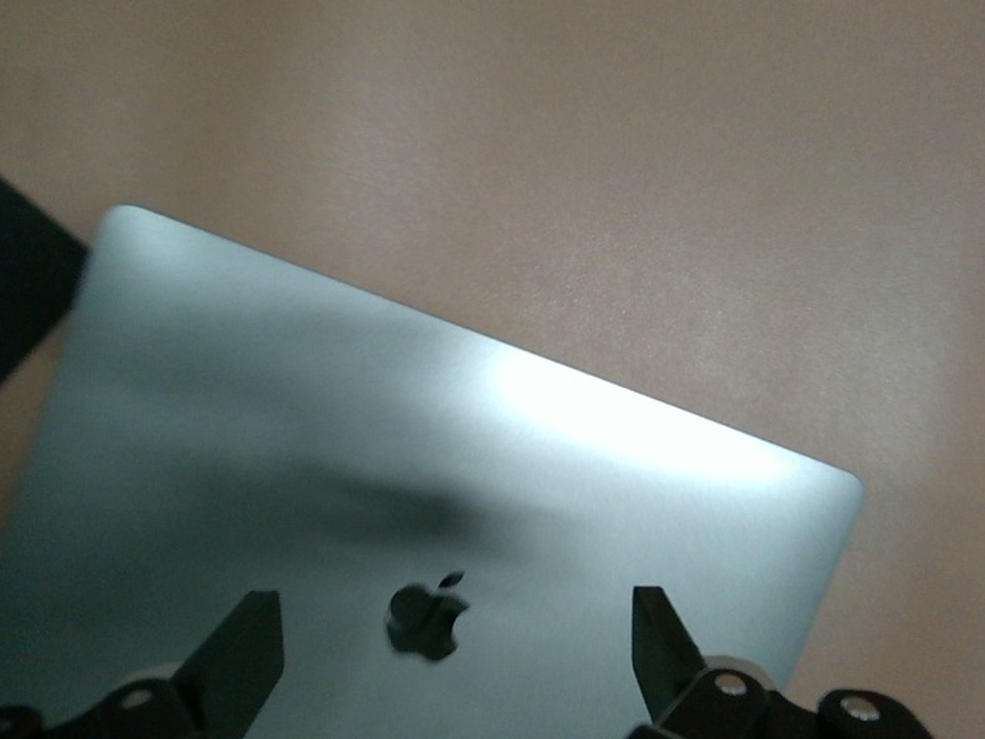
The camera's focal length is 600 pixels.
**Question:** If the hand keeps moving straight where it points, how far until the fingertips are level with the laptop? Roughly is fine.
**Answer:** That'd be 6 cm.

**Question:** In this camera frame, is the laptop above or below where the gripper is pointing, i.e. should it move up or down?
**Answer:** Up, in its own frame.

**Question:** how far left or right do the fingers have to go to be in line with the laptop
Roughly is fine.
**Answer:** 8 cm left to line up with the laptop.

